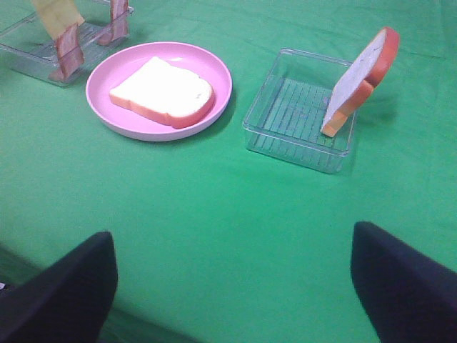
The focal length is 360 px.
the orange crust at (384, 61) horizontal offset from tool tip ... right by 184 millimeters
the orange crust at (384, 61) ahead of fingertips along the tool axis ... 317 millimeters
